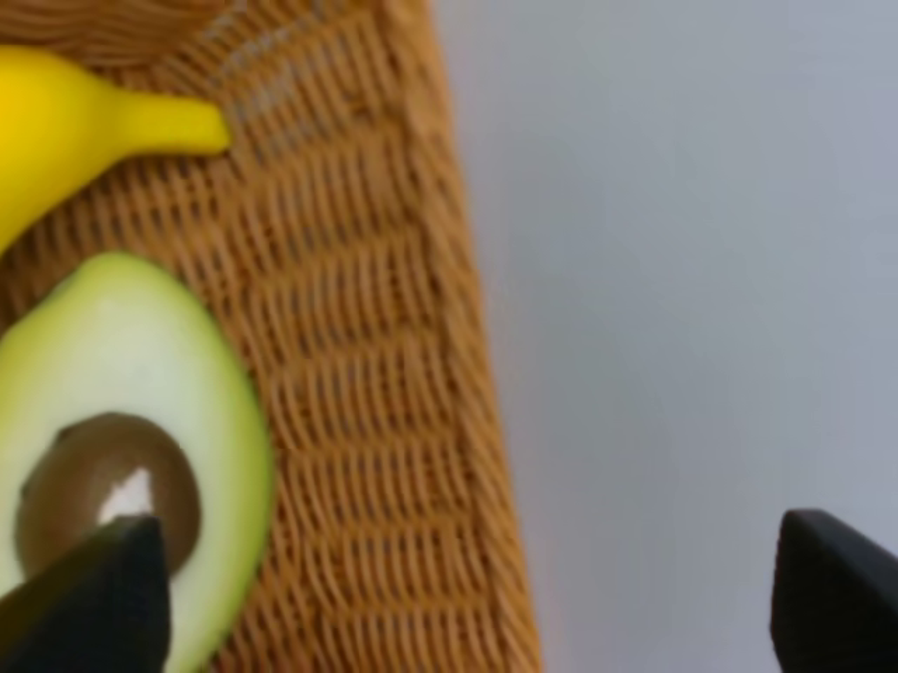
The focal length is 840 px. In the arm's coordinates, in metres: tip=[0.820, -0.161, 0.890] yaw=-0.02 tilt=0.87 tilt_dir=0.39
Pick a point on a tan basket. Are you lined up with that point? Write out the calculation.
Tan basket: at (323, 241)
Going straight down, the gripper lands at: (203, 477)
Gap right in the picture ~ 0.045 m
Gap up in the picture ~ 0.048 m
Picture right, in the arm's axes = (cos(yaw), sin(yaw)) = (cos(-0.02), sin(-0.02)) = (1.000, -0.020)
Picture up, in the arm's axes = (-sin(yaw), cos(yaw)) = (0.020, 1.000)
Move = gap right * picture right + gap up * picture up = 0.045 * (1.000, -0.020) + 0.048 * (0.020, 1.000) = (0.046, 0.047) m
Target = tip + move = (0.820, -0.161) + (0.046, 0.047) = (0.866, -0.114) m
Length of the move = sqrt(0.046**2 + 0.047**2) = 0.066 m
Lined up (within 0.02 m)? 0.066 >= 0.02, so no
